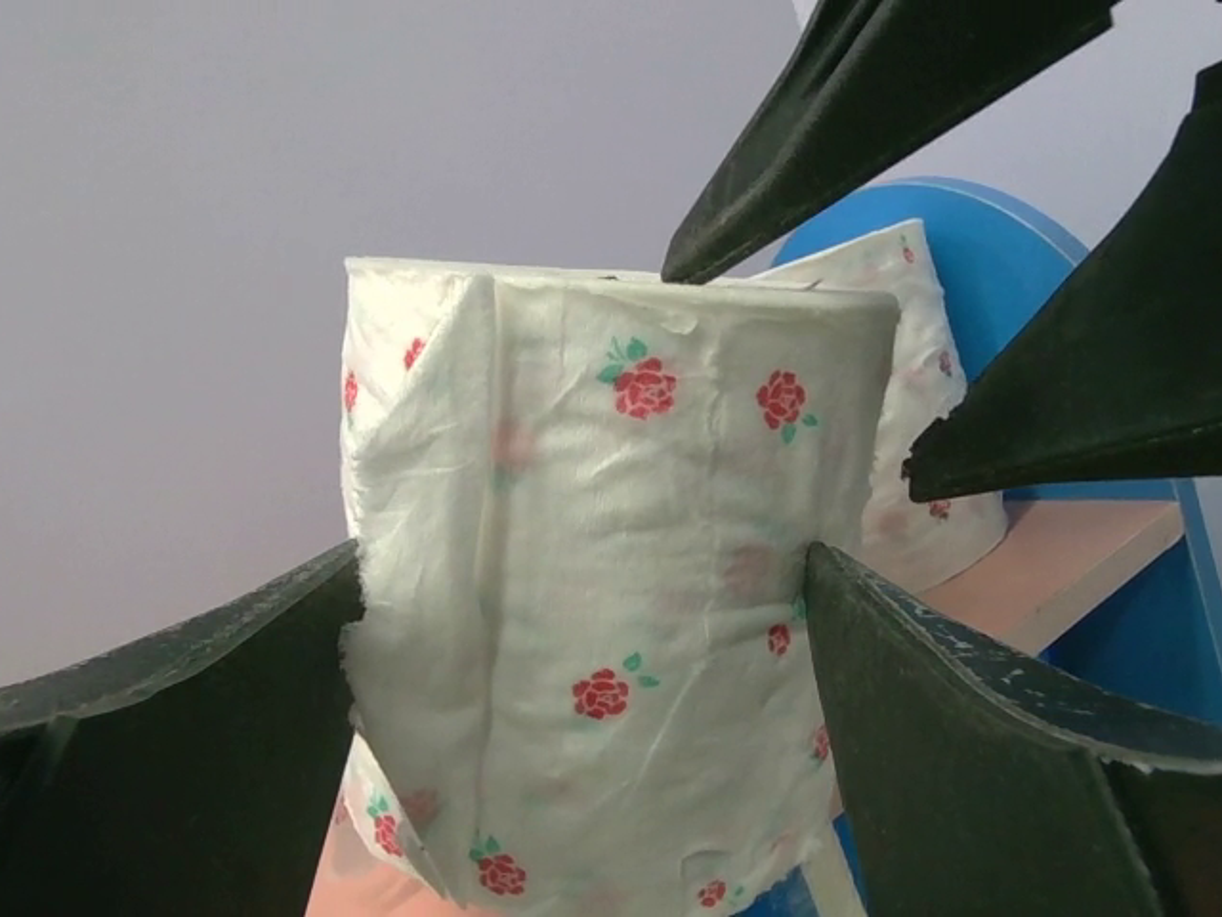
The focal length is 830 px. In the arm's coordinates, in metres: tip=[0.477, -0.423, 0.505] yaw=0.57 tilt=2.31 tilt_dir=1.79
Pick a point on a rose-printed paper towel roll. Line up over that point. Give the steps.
Rose-printed paper towel roll: pixel (621, 575)
Spot straight below the gripper: (699, 849)
Error right in the image ≈ 0.005 m (measured parallel to the ground, though from here the point appears left of the landing spot)
Error up in the image ≈ -0.016 m (measured parallel to the ground, though from here the point appears above the landing spot)
Image right, in the arm's axes = (cos(yaw), sin(yaw)) = (cos(0.57), sin(0.57)) = (0.842, 0.540)
Image up, in the arm's axes = (-sin(yaw), cos(yaw)) = (-0.540, 0.842)
Move = error right · image right + error up · image up = 0.005 · (0.842, 0.540) + (-0.016) · (-0.540, 0.842) = (0.013, -0.011) m
New position = tip + move = (0.477, -0.423) + (0.013, -0.011) = (0.490, -0.434) m
Length of the move = √(0.013² + (-0.011)²) = 0.017 m
Lined up before moving (within 0.02 m)? 0.017 < 0.02, so yes
